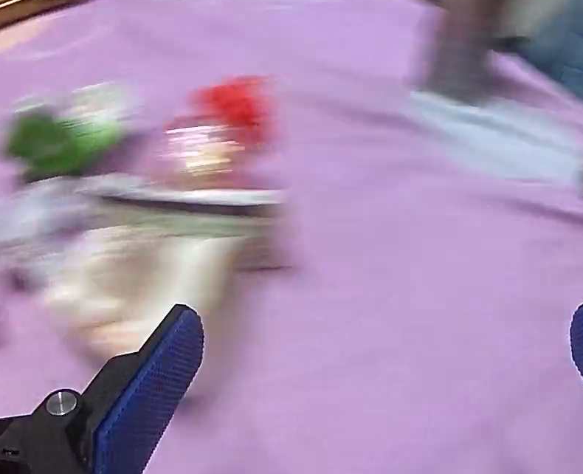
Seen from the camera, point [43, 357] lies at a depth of 21.1 centimetres.
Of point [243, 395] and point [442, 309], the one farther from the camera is point [442, 309].
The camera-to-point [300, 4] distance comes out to 54.7 centimetres.
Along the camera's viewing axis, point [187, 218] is 23.5 centimetres out.
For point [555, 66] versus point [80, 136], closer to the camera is point [80, 136].
